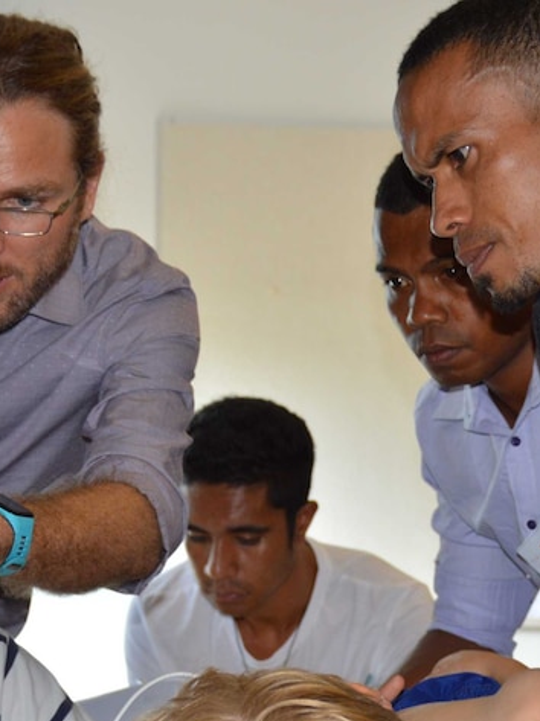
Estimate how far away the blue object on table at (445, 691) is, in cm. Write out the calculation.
Endpoints: (392, 701), (500, 683)
True size ≈ 7.8 cm
Size in the image = √((500 − 392)² + (701 − 683)²) = 109 px
Focal length ≈ 2980 px
Distance from the camera = focal length × true size / size in the image = 2980 × 7.8 / 109 = 213.2 cm
